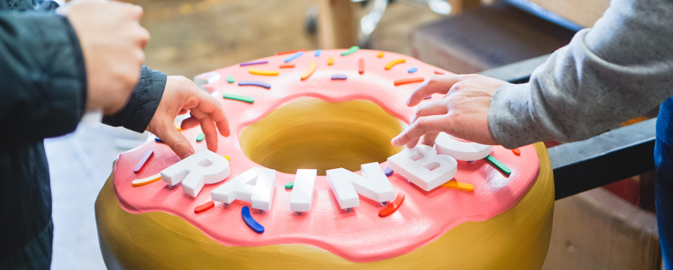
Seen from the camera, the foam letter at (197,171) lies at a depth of 99.9 centimeters.
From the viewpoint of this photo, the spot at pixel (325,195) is 98.0 centimeters away.
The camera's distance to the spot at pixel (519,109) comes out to 88.5 centimeters.
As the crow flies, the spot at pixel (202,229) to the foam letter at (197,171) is 10.3 centimeters.
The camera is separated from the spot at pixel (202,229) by 93.1 centimeters.
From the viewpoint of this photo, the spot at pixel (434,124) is 94.3 centimeters away.
